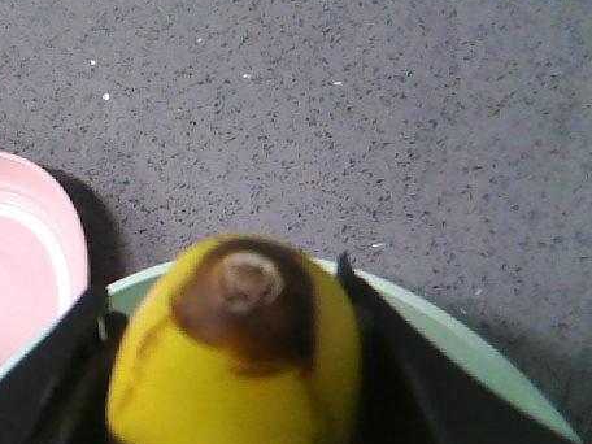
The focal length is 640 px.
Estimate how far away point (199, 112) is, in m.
0.364
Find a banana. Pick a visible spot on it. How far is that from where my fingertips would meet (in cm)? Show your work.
Where the fingertips would meet: pixel (230, 331), depth: about 11.7 cm
Banana: pixel (234, 388), depth: about 7.2 cm
Forward = object depth - fingertip depth = 7.2 - 11.7 = -4.5 cm
Right of the fingertips: about -0.1 cm
Down from the fingertips: about -0.6 cm
Total distance = sqrt(forward^2 + right^2 + down^2) = sqrt((-4.5)^2 + (-0.1)^2 + (-0.6)^2) = 4.5 cm
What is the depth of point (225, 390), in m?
0.072
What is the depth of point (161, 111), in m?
0.373
